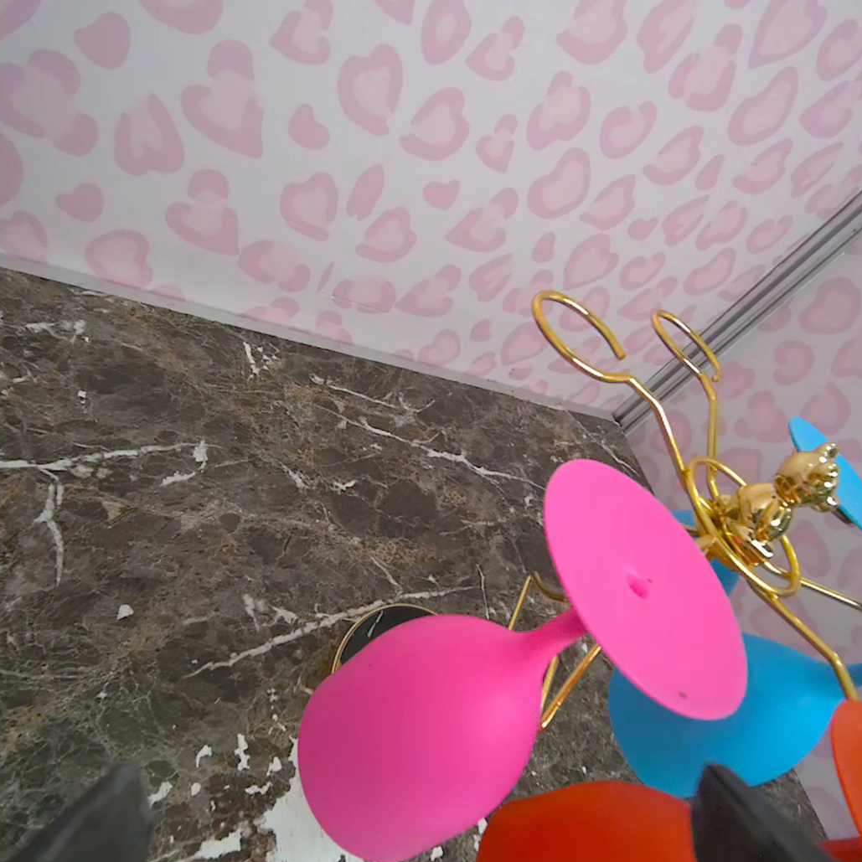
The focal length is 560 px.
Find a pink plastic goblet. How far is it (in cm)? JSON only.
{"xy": [415, 742], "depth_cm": 20.7}
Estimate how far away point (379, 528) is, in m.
0.536
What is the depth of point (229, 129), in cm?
47.3
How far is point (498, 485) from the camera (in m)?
0.670
